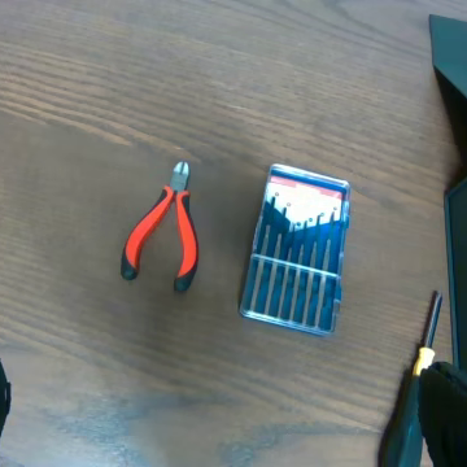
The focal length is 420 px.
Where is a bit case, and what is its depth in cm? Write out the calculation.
Pixel: (297, 249)
Edge pixels: (253, 239), (343, 259)
Apparent span = √((343 − 253)² + (259 − 239)²) = 92 px
Actual span ≈ 7.2 cm
Distance from the camera = focal length × actual span ÷ apparent span = 420 × 7.2 ÷ 92 = 32.9 cm
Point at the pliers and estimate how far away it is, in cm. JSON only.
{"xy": [187, 239], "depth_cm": 32.7}
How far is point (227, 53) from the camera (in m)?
0.42
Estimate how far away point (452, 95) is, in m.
0.43
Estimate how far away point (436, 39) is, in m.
0.46
